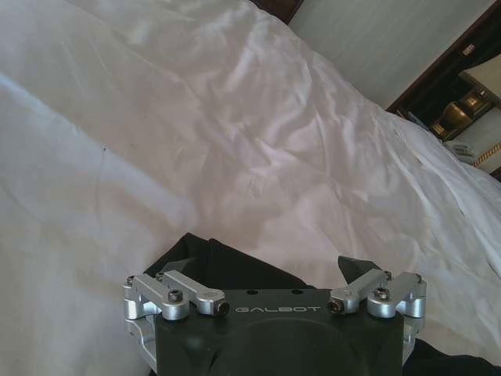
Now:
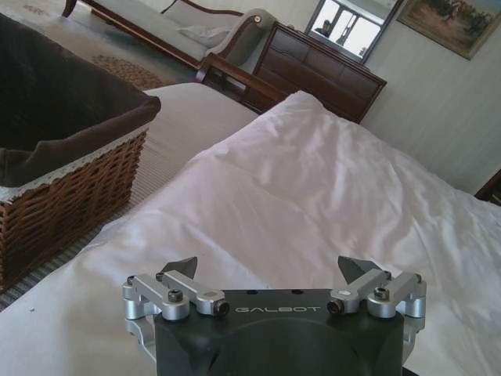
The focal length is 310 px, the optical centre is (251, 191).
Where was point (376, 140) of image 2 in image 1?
[295, 38]
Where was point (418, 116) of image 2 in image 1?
[344, 26]
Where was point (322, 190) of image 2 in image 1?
[217, 70]
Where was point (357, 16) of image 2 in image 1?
out of view
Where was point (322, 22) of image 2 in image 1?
out of view
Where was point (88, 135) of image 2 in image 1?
out of view
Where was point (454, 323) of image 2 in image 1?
[332, 202]
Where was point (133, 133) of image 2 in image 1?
out of view
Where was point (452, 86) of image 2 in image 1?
out of view
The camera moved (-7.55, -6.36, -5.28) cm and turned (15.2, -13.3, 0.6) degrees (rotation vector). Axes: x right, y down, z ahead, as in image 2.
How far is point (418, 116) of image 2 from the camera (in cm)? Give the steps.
In image 1: (344, 26)
Lens distortion: small
With the camera's turn undone = (344, 26) rotated by (-15.2, 13.3, -0.6) degrees = (414, 109)
Parallax in y = 109 - 116 = -7 px, too small to triangulate
Estimated depth ≈ 317.2 cm
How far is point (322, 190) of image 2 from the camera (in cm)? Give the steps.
In image 1: (217, 70)
Lens distortion: small
With the camera's turn undone = (217, 70) rotated by (-15.2, 13.3, -0.6) degrees = (289, 158)
Parallax in x = 289 - 322 = -33 px
Pixels from centre = 289 - 251 = 38 px
Depth = (focal length × move right - pixels from centre × move ahead) / parallax = (310 × (-7.55) - 38 × (-5.28)) / (-33) = (-2340.5 - (-200.64)) / (-33) = -2139.86 / (-33) = 64.8 cm
